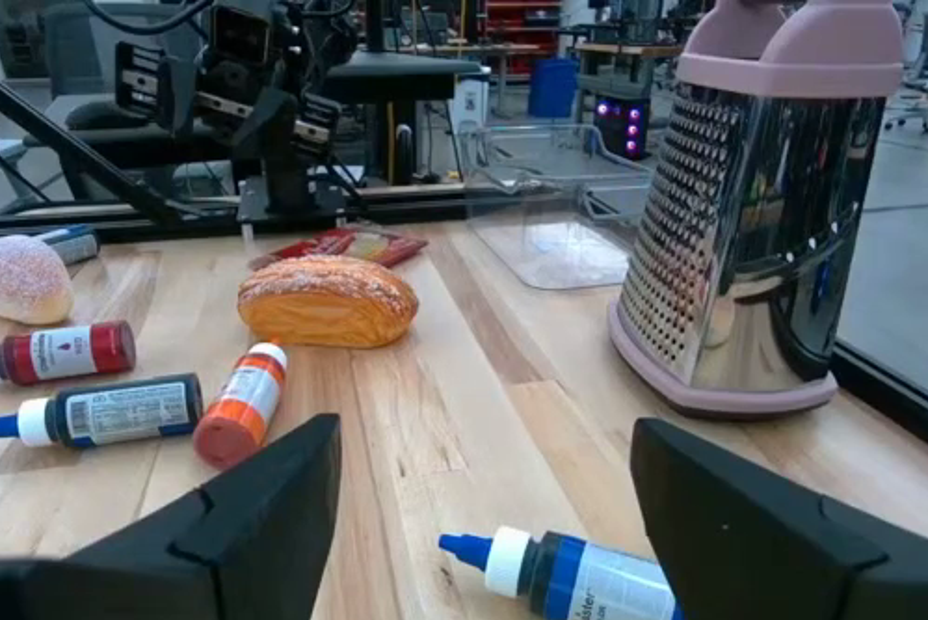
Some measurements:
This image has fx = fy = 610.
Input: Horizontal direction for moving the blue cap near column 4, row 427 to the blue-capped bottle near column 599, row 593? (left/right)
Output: Right
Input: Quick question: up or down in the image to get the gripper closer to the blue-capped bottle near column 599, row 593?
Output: Down
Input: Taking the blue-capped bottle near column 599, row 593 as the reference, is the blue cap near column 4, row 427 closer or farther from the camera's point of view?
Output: Farther
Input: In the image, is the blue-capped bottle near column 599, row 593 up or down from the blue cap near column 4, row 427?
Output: Down
